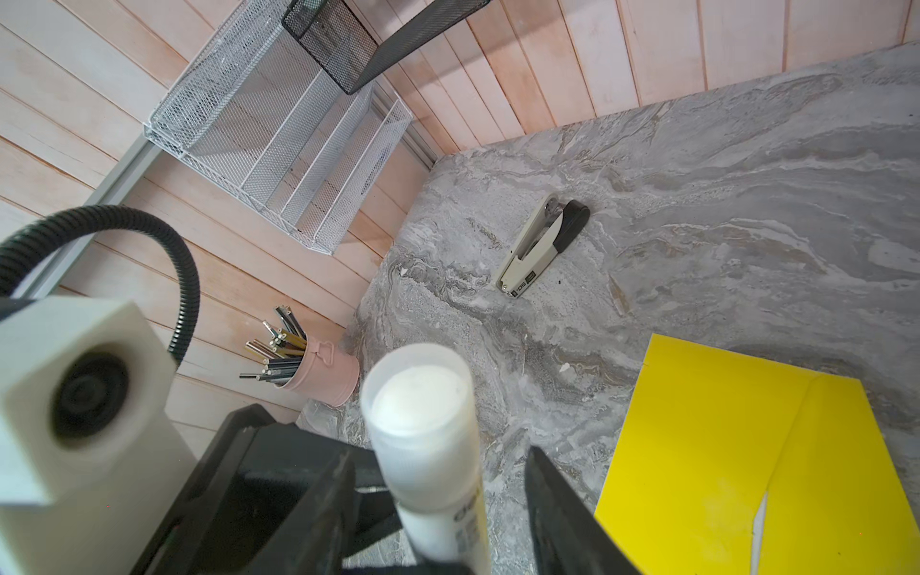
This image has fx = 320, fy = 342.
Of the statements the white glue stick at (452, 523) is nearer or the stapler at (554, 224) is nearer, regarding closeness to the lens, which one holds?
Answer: the white glue stick is nearer
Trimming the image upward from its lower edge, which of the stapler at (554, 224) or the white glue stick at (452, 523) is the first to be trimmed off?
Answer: the white glue stick
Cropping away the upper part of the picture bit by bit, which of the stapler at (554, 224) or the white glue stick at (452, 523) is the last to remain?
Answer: the white glue stick
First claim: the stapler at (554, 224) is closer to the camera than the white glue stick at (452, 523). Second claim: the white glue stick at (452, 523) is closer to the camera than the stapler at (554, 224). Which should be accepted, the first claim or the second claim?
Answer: the second claim
